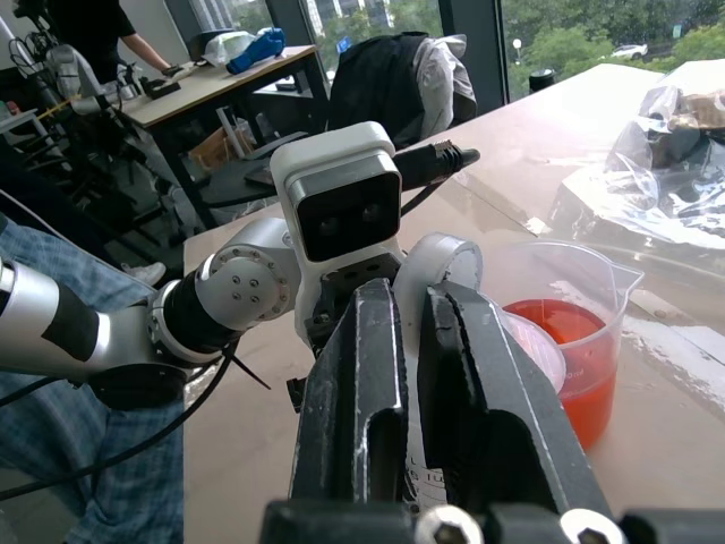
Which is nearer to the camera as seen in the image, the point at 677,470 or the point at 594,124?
the point at 677,470

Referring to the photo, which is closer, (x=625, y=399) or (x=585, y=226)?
(x=625, y=399)

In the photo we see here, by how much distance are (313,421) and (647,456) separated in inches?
11.15

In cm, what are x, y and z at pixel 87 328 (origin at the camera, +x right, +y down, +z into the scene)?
(-18.2, 3.6, 30.1)

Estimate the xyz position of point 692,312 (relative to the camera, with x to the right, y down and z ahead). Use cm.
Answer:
(24.7, 2.7, 33.1)

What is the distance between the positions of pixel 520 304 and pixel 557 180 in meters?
0.270

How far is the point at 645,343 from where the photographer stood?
0.323 meters

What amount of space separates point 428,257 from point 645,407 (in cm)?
26.7

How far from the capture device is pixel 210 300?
28.5 cm

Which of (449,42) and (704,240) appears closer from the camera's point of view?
(704,240)

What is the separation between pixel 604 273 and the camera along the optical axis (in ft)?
0.870

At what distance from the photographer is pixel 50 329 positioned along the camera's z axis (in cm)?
27.6

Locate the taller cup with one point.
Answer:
(578,341)

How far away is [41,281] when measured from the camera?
0.282m

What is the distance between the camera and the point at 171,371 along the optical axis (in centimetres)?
32.0

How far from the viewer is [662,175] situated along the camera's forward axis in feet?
1.324

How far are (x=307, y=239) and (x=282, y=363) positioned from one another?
0.260m

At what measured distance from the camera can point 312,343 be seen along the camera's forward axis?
0.656 ft
